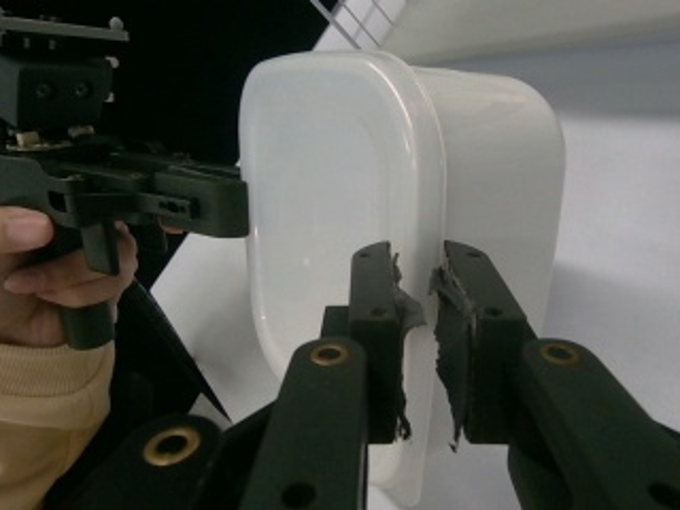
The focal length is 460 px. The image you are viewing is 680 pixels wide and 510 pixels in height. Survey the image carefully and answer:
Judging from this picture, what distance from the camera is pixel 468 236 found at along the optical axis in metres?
0.12

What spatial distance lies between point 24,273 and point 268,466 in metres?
0.23

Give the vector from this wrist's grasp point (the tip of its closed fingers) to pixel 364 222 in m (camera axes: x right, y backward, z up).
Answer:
(-0.010, -0.035, 0.017)

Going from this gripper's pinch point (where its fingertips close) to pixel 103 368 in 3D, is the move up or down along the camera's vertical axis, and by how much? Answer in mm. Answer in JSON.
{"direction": "down", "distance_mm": 64}

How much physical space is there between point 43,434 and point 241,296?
0.509ft

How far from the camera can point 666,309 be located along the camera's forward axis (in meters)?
0.16

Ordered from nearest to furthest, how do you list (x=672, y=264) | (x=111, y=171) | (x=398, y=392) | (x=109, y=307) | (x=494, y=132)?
(x=398, y=392) < (x=494, y=132) < (x=672, y=264) < (x=111, y=171) < (x=109, y=307)

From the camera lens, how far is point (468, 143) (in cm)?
12.0

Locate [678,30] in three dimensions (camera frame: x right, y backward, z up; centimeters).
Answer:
(15.7, -20.0, 10.4)

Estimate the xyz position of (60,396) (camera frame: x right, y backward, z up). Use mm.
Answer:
(-161, -281, -82)

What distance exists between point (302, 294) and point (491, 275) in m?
0.11

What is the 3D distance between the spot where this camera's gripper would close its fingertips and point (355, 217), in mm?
46

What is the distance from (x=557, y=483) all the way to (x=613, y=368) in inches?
4.99

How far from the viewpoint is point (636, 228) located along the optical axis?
7.06 inches

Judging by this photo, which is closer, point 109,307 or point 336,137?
point 336,137

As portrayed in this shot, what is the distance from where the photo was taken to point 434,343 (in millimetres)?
104

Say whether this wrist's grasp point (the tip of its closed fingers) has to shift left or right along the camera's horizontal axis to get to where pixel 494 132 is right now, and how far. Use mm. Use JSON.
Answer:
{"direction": "right", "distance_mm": 25}

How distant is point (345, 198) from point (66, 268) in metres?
0.16

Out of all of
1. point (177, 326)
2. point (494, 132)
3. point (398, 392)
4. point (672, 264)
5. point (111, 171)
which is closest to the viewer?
point (398, 392)

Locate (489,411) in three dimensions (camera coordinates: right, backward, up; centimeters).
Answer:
(2.5, -7.5, -2.6)

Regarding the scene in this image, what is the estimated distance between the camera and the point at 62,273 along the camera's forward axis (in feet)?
0.77

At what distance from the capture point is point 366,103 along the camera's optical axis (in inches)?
4.83

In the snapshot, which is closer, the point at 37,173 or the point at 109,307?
the point at 37,173

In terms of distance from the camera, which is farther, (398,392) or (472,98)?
(472,98)

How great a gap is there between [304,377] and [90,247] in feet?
0.60

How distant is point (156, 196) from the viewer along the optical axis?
0.671ft

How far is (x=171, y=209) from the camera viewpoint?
0.21 meters
